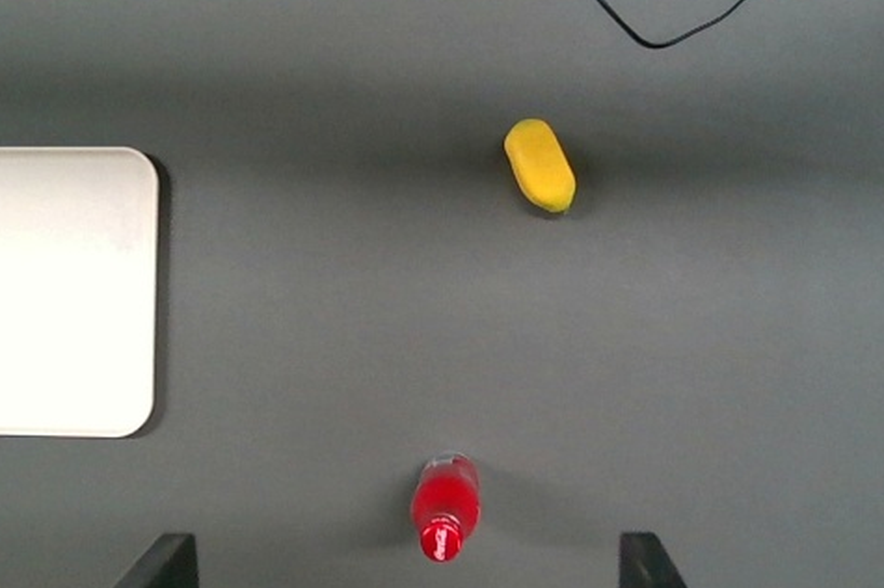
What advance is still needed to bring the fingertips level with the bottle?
approx. 13.8 inches
